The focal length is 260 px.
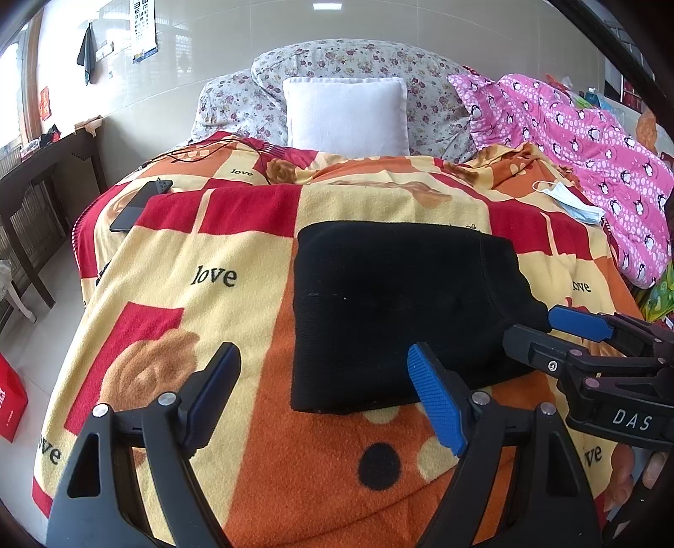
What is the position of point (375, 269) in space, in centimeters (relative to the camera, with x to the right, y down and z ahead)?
(3.6, -0.4, 18.1)

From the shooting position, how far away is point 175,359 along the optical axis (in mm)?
180

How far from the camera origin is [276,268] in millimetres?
255

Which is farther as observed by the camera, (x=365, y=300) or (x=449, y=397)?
(x=365, y=300)

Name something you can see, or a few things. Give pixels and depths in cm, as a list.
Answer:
- folded black pants (400, 312): 16.9 cm
- bed (202, 321): 21.3 cm

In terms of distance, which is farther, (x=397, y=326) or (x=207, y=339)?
(x=207, y=339)

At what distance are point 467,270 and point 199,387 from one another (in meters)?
0.20

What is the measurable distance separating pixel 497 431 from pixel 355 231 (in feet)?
0.55

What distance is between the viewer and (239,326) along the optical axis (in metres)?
0.21

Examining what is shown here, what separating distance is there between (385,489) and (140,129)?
1.72m

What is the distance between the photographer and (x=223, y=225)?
0.28 meters

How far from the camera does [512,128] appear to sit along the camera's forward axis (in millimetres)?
689

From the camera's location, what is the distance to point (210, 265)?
0.25m

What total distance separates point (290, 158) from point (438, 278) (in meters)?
0.60

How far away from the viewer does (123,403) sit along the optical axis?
0.14 m

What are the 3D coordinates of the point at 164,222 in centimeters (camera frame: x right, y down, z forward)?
(-20.2, -6.7, 28.1)

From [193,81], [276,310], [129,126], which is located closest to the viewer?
[276,310]

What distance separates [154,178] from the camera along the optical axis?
1.668 feet
